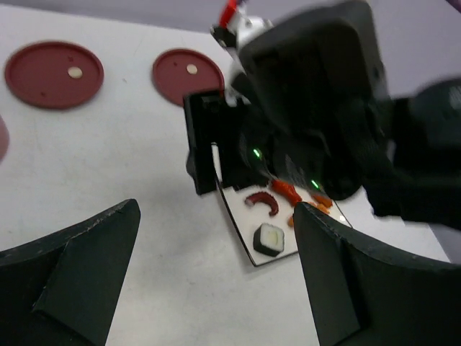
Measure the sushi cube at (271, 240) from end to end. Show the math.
True size ~ 4.7 cm
Edge pixels: (253, 234), (283, 244)
Size in pixels = sqrt((283 - 253)**2 + (244 - 234)**2) = 32 px
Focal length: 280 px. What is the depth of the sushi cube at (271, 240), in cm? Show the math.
Distance from the camera = focal length * true size / size in pixels = 280 * 4.7 / 32 = 41.1 cm
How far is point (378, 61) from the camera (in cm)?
15.4
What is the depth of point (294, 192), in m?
0.497
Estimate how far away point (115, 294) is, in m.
0.122
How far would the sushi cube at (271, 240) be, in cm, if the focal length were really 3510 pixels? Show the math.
Distance from the camera = focal length * true size / size in pixels = 3510 * 4.7 / 32 = 515.5 cm
